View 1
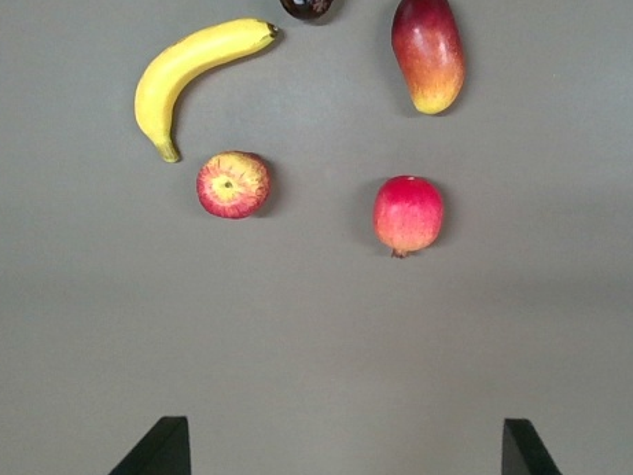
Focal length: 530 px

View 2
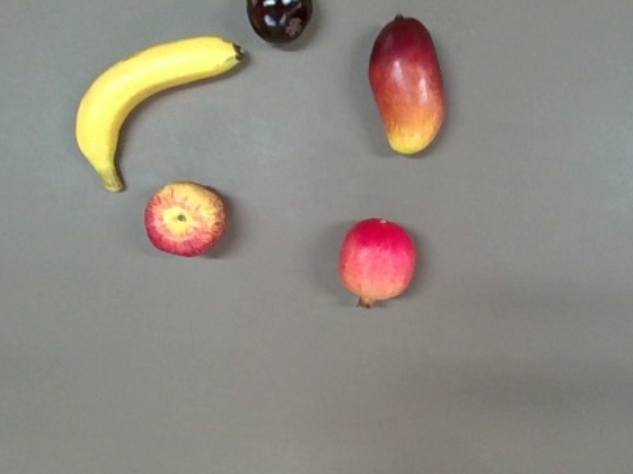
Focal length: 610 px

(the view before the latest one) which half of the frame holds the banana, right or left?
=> left
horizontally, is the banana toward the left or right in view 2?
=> left
